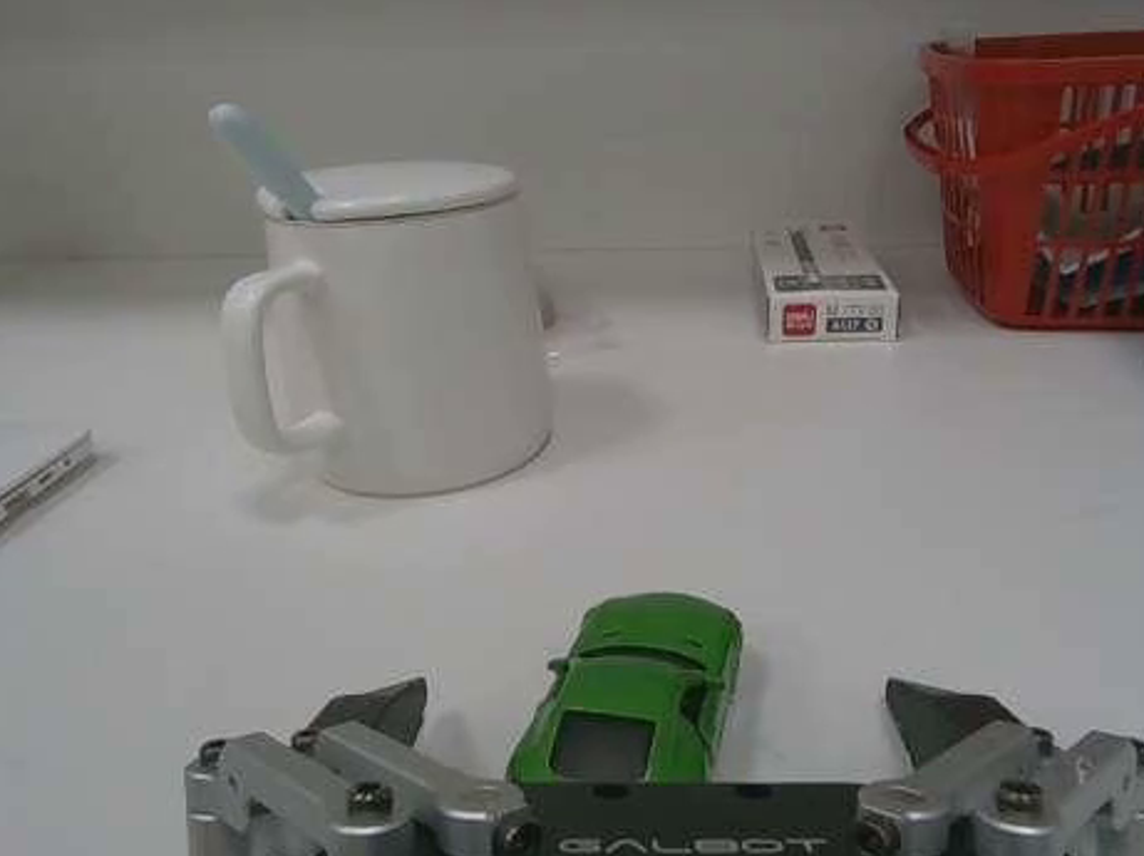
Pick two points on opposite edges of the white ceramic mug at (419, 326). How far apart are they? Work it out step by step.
Actual span ~ 9.9 cm
Edges: (227, 343), (536, 316)
Apparent span = sqrt((536 - 227)**2 + (343 - 316)**2) = 310 px
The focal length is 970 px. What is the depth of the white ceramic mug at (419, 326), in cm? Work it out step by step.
Distance = focal length * actual span / apparent span = 970 * 9.9 / 310 = 31.0 cm
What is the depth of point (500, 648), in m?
0.245
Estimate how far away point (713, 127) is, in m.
0.580
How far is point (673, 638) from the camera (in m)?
0.210
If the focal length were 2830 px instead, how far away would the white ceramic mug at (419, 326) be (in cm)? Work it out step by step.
Distance = focal length * actual span / apparent span = 2830 * 9.9 / 310 = 90.4 cm
